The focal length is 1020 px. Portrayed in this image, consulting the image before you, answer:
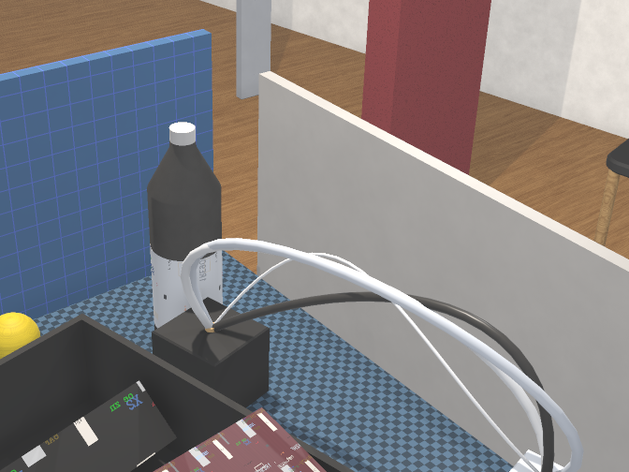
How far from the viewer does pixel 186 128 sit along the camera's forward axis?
1.182m

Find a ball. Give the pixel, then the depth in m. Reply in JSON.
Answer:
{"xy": [9, 334], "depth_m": 1.253}

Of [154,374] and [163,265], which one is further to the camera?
[163,265]

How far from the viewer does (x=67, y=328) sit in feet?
3.827

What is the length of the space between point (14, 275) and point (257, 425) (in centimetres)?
53.6

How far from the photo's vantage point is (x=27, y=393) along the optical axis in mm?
1153

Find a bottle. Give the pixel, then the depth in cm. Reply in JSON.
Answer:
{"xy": [182, 224], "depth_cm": 120.1}

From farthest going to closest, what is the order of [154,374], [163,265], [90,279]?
[90,279] > [163,265] > [154,374]

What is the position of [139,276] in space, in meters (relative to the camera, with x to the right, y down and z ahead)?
(-0.258, 0.060, 1.515)

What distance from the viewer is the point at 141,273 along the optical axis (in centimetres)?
151.5

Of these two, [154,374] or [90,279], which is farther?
[90,279]

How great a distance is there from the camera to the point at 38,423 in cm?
118.5

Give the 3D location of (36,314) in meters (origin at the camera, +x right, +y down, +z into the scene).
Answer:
(-0.386, 0.108, 1.422)

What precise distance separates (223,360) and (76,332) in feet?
0.572

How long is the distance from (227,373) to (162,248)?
0.566ft

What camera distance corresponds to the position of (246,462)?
0.941 meters

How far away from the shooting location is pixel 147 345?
1.338m

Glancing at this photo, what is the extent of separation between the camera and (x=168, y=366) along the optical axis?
1112mm

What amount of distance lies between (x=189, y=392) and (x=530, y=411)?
1.190ft
